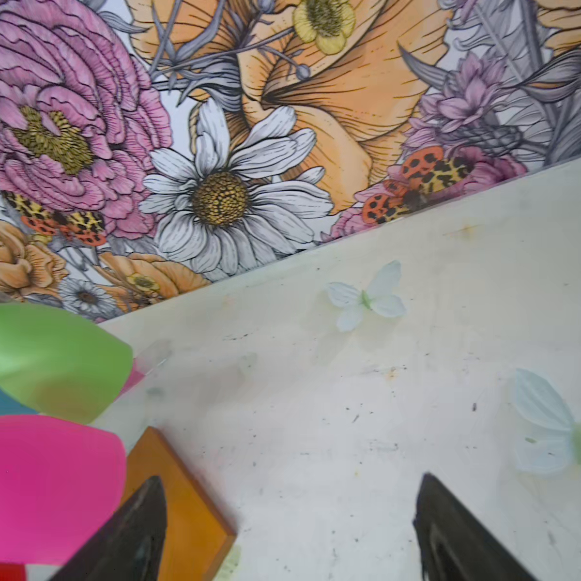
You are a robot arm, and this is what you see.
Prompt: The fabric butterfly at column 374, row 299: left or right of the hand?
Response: right

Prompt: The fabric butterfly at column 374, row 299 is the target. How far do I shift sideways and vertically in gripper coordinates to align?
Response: right: 10.4cm, down: 9.2cm

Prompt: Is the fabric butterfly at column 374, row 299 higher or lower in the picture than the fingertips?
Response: higher

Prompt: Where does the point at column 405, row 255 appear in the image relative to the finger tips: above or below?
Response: above

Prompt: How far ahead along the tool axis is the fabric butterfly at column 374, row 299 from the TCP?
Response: 31.1cm

